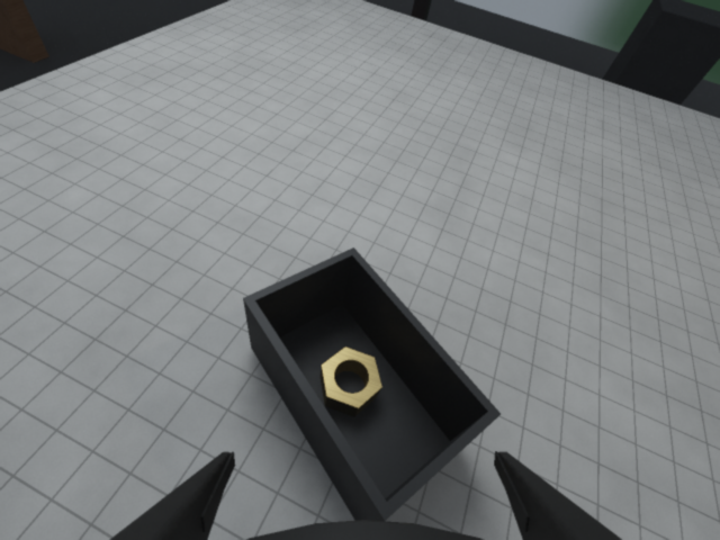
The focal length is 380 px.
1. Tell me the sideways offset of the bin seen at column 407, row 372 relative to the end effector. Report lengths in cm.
right 2.7cm
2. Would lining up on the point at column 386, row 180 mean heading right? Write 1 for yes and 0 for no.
1
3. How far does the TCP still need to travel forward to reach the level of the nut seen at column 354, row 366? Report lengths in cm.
11.6cm
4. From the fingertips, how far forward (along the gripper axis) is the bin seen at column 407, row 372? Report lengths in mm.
113mm
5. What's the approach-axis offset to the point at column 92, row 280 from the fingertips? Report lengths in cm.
14.9cm
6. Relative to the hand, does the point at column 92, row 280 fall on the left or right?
left
